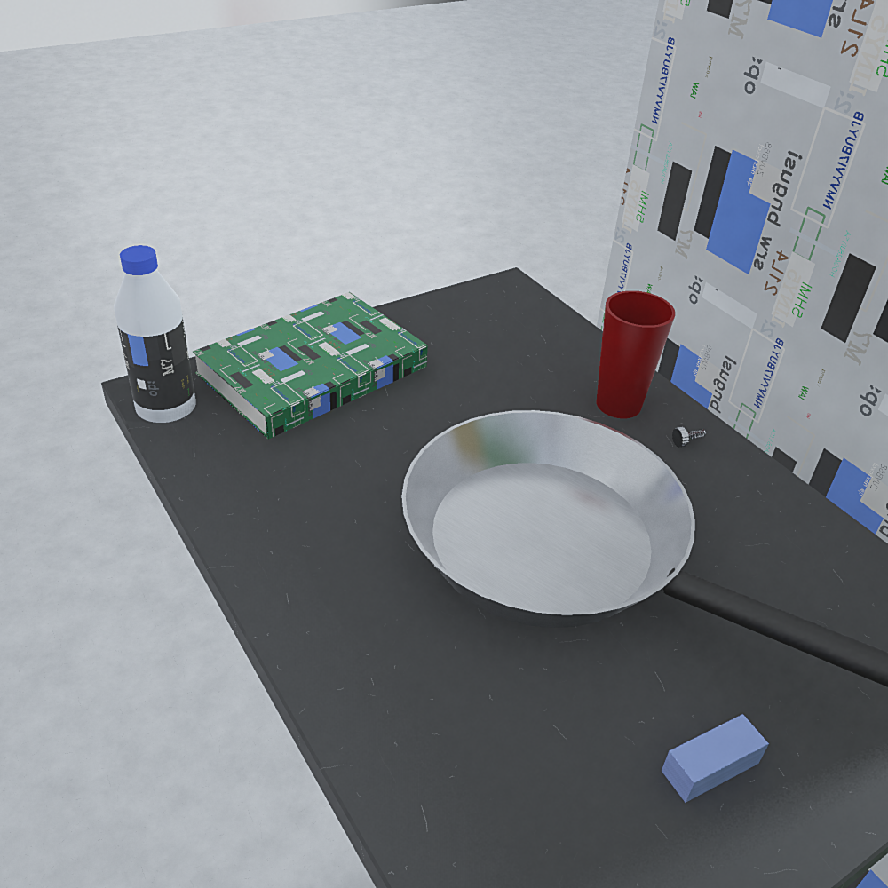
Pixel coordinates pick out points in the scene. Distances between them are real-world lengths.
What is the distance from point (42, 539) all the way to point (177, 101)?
8.650ft

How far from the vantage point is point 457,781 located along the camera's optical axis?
58.6cm

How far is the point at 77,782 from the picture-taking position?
1474mm

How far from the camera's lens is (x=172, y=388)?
834mm

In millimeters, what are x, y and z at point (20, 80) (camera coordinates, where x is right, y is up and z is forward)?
(-1892, 1626, 3979)

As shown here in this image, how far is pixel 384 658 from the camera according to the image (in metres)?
0.658

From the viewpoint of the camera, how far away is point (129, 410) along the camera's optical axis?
864mm

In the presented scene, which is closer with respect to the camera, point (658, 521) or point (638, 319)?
point (658, 521)

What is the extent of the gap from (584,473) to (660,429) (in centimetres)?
11.5

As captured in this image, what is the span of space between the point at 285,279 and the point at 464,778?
92.53 inches

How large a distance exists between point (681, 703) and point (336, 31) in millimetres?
4868

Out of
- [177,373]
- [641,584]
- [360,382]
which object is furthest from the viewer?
[360,382]

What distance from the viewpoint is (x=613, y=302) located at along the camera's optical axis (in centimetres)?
85.8

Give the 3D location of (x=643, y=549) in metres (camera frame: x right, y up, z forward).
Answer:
(0.168, -0.089, 0.752)

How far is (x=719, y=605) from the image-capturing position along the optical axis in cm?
65.4

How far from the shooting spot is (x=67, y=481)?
2.021m

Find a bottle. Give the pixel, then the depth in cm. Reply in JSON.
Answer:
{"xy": [153, 339], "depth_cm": 79.4}

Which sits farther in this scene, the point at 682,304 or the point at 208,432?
the point at 682,304

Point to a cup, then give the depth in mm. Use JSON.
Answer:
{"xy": [630, 350], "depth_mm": 836}
